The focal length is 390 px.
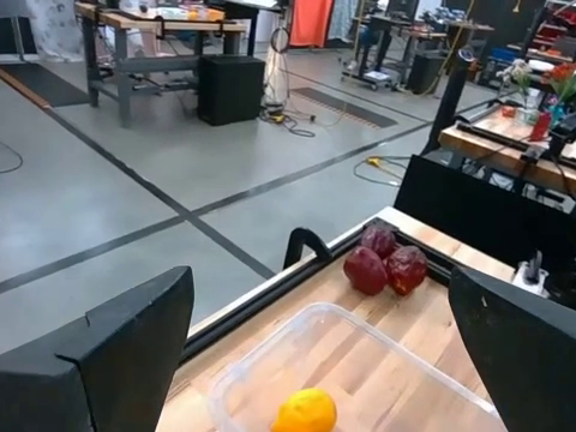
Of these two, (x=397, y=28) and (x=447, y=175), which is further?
(x=397, y=28)

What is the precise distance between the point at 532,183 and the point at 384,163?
82.40 inches

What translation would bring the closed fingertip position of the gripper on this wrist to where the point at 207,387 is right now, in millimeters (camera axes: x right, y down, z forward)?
(-114, 198, 382)

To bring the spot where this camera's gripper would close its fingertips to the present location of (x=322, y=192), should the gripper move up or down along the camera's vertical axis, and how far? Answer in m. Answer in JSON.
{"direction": "up", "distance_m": 0.199}

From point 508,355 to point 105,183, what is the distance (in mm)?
2860

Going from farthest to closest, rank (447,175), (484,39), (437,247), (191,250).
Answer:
1. (484,39)
2. (191,250)
3. (447,175)
4. (437,247)

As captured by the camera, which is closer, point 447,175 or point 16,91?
point 447,175

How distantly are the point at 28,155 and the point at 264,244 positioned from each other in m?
1.894

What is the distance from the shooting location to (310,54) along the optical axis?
6754mm

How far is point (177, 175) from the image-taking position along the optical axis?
286.2 cm

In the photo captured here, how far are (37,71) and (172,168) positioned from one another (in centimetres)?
280.2

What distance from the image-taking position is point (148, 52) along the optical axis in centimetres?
362.3

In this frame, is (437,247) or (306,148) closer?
(437,247)

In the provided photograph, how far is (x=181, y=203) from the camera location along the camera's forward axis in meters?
2.551

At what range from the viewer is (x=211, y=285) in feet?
6.342

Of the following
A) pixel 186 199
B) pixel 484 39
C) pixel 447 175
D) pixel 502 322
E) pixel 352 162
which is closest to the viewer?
pixel 502 322

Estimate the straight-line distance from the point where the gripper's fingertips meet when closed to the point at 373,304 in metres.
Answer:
0.592

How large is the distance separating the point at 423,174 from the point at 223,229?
3.922ft

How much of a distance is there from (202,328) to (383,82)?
19.746ft

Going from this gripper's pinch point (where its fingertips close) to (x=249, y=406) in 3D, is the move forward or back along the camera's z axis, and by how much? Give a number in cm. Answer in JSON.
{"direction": "forward", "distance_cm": 36.8}

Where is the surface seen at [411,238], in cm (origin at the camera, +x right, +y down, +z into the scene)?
(26.8, 4.8, 84.4)

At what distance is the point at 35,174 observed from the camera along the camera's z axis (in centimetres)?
258.2

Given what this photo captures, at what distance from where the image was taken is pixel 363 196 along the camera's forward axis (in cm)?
302.3

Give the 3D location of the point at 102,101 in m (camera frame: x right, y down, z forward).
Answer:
(-1.878, -1.160, 3.936)

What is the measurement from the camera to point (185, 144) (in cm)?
334.7

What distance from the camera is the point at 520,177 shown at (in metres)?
1.598

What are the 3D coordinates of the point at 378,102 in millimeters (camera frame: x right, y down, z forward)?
(1269, -1587, 5444)
